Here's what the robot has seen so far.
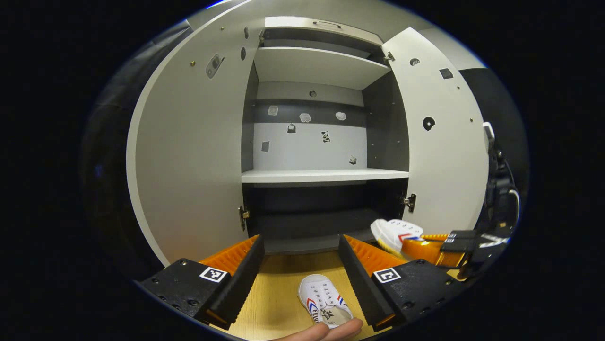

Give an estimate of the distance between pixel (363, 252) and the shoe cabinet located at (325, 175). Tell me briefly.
About 0.220 m apart.
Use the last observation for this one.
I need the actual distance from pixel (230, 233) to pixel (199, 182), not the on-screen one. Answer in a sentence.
I'd say 0.120 m.
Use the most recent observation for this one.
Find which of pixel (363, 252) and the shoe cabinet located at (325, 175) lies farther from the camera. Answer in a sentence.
That would be the shoe cabinet located at (325, 175).
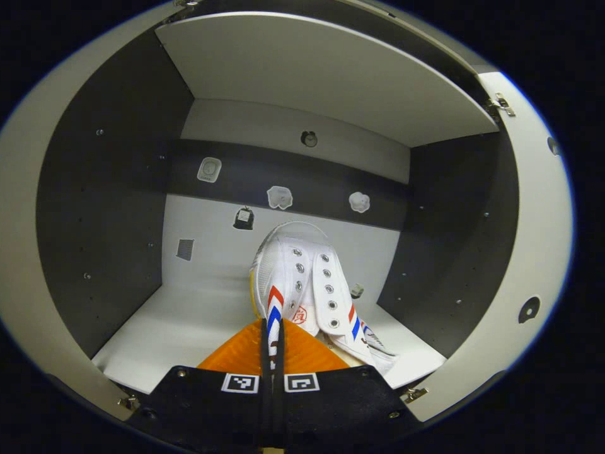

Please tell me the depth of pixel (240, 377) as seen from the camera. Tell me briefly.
Looks like 0.058 m.
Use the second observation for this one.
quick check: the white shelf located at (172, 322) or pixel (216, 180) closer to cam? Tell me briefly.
Should be the white shelf located at (172, 322).
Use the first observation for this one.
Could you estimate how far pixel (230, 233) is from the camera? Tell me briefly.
0.199 m, roughly.
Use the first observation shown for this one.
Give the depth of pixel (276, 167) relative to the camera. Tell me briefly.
About 0.558 m.
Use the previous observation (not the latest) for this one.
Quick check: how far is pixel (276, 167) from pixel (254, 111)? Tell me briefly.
0.255 m or so.
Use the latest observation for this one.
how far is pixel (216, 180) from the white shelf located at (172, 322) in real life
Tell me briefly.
Roughly 0.257 m in a straight line.
